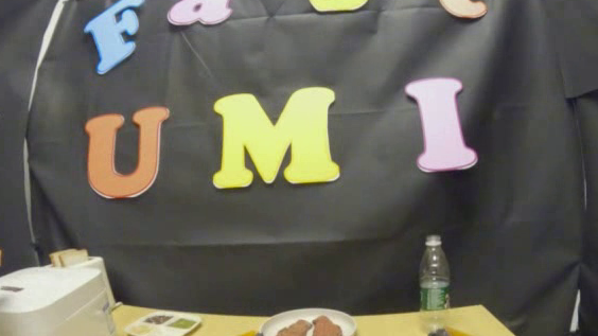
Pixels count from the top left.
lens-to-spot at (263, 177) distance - 0.916 m
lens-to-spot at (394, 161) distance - 0.870 m
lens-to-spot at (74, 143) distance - 0.914 m
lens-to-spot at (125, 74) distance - 0.970 m
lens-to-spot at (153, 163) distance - 0.940 m
